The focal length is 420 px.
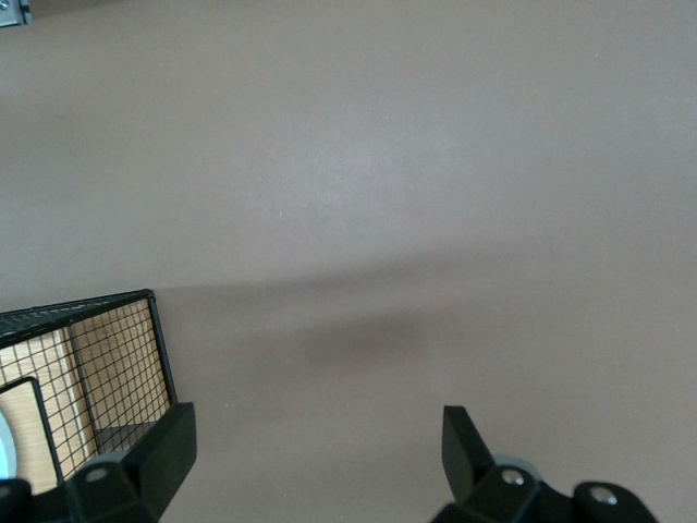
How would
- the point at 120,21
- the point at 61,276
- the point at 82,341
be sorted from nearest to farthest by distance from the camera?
the point at 82,341 < the point at 120,21 < the point at 61,276

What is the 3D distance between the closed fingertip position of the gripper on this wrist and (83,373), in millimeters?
313

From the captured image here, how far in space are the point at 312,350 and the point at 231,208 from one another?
19.3 cm

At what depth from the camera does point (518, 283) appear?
49.4 centimetres

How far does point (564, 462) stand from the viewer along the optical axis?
0.516 m

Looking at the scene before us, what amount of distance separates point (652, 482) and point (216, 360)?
559 mm

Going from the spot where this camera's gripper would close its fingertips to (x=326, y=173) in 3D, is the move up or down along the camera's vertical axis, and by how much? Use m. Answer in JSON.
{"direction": "up", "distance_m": 0.163}

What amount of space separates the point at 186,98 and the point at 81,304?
0.274m

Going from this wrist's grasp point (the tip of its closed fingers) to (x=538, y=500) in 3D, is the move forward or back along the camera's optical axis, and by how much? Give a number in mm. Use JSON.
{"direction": "back", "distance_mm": 65}

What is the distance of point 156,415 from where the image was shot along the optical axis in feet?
1.603

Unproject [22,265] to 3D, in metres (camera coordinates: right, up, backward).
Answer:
(-0.399, -0.003, -0.507)

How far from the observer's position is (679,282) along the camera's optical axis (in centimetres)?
48.8

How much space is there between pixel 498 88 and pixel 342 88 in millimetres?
175

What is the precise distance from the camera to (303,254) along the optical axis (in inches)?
19.56

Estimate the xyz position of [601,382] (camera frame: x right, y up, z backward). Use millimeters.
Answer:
(302, -145, -504)

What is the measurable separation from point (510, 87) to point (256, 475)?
1.824ft

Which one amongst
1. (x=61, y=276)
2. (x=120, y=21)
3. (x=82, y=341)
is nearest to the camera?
(x=82, y=341)

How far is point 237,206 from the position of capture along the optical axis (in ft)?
1.617

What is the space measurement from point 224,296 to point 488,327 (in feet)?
1.038

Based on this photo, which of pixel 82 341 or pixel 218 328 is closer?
pixel 82 341

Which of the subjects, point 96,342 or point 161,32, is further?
point 161,32

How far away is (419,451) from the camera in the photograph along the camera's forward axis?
51.9 cm

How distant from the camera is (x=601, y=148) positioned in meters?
0.475

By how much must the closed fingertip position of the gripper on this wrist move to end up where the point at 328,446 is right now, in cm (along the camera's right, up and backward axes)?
(-1.8, -16.8, -35.8)

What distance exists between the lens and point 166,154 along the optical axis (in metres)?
0.488

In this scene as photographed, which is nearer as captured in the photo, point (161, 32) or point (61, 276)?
point (161, 32)

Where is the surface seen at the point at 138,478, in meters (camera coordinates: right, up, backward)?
(-0.057, -0.058, -0.113)
